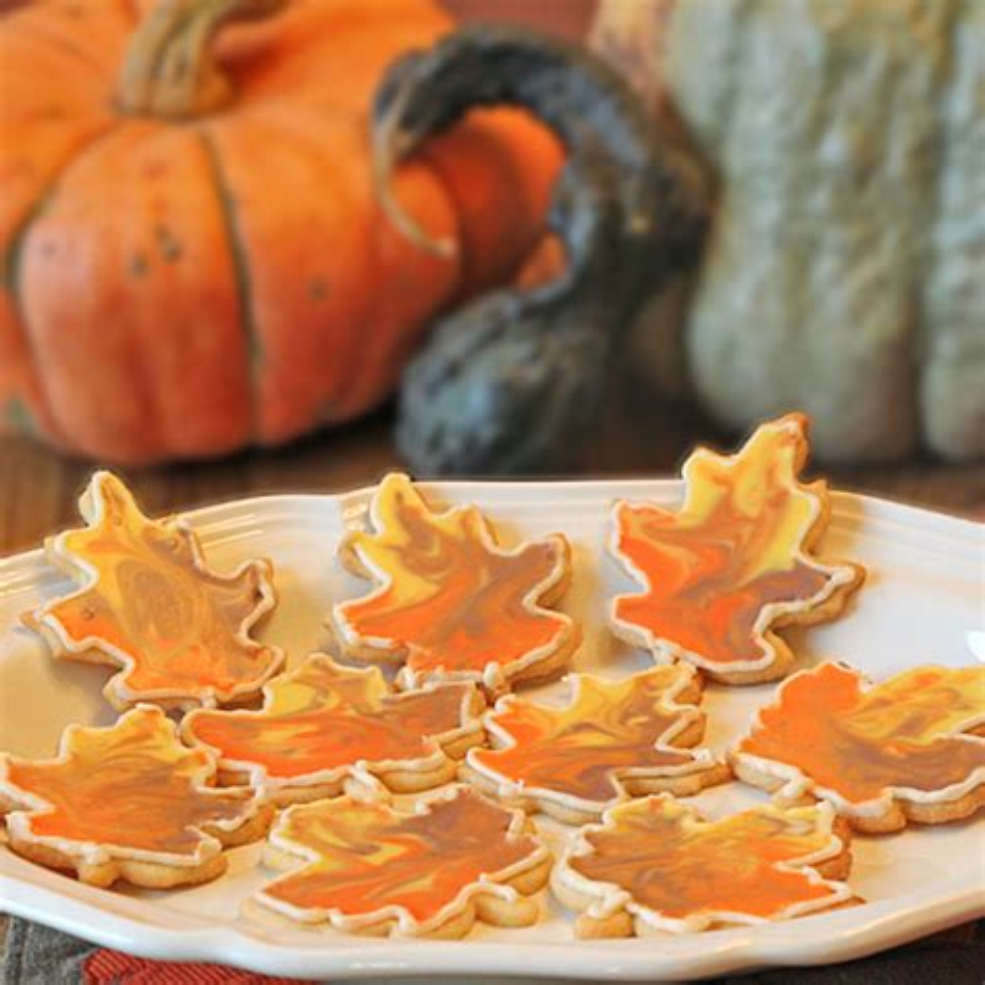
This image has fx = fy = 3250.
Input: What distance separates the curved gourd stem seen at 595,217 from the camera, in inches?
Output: I'd estimate 55.9 in.
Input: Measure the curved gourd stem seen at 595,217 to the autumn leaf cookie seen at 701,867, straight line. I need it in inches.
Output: I'd say 24.3 in.
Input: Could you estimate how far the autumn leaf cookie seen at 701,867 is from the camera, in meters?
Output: About 0.842 m from the camera.
